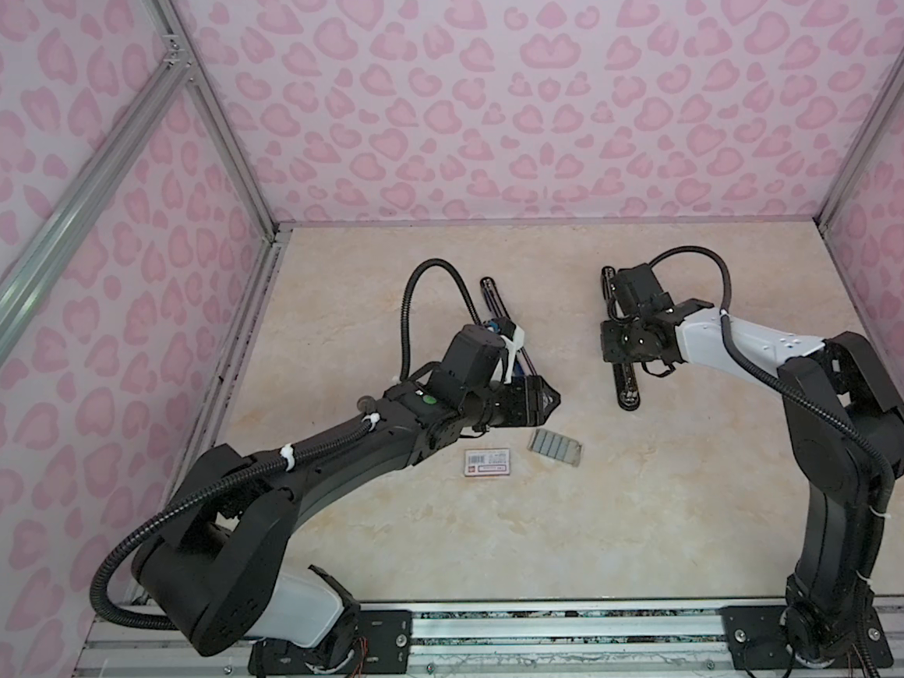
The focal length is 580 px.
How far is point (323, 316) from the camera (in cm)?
108.1
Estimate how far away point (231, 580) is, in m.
0.420
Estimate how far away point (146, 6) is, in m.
0.865
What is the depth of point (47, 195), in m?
0.700
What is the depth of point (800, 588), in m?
0.662
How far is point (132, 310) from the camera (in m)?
0.853
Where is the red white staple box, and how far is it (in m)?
(478, 462), 0.888 m
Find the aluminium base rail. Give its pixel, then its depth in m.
(430, 655), 0.744 m
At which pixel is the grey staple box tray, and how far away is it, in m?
(556, 446), 0.918 m
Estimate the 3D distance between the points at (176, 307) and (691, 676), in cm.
92.6
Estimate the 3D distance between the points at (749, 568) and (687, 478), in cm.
14.0
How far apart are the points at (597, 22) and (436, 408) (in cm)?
67.6
